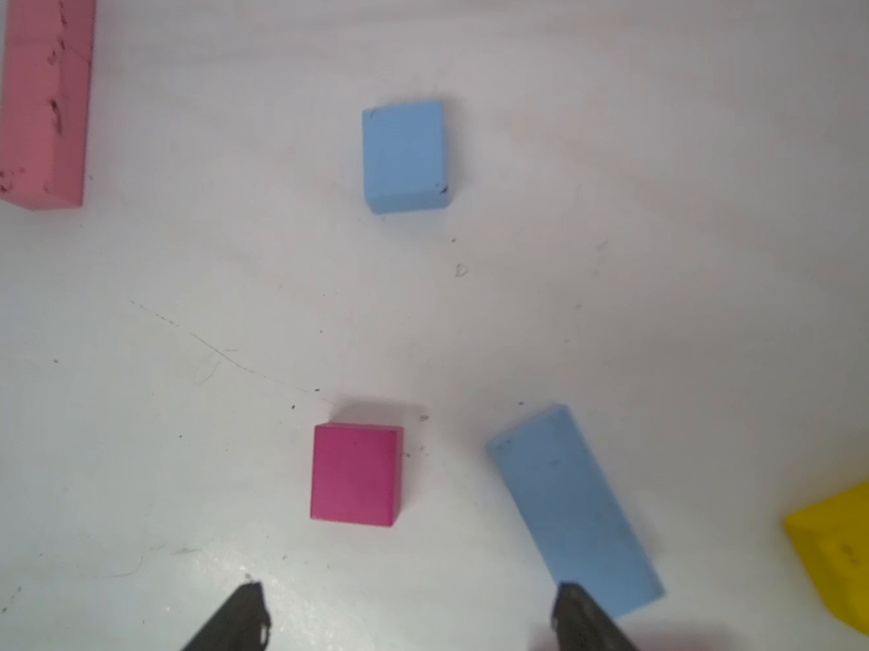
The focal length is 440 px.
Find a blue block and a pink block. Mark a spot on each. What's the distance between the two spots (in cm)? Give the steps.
Blue block: pixel (587, 543), depth ≈ 13.5 cm
Pink block: pixel (357, 456), depth ≈ 14.3 cm
Offset in the image plane ≈ 7.6 cm
Depth offset = 14.3 − 13.5 = 0.8 cm
Straight-line distance = √(offset in the image plane² + depth offset²) = √(7.6² + 0.8²) = 7.6 cm
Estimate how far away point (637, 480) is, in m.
0.147
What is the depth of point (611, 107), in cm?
15.4
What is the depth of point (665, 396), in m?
0.147
